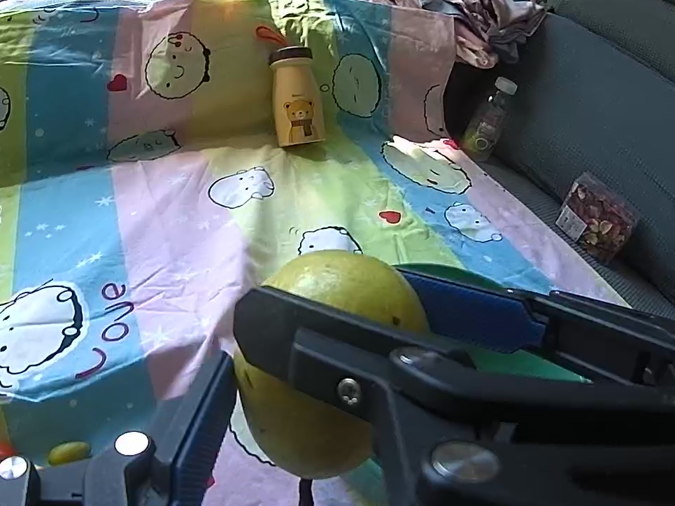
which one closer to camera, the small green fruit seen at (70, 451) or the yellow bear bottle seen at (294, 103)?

small green fruit

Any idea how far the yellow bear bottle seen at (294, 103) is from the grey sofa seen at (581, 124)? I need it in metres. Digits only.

0.513

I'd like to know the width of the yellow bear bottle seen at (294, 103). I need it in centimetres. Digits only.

6.7

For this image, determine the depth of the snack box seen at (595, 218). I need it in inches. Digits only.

23.3

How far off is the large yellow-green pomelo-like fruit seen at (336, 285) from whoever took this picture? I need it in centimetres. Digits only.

10.6

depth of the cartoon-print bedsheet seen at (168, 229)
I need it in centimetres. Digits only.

40.6

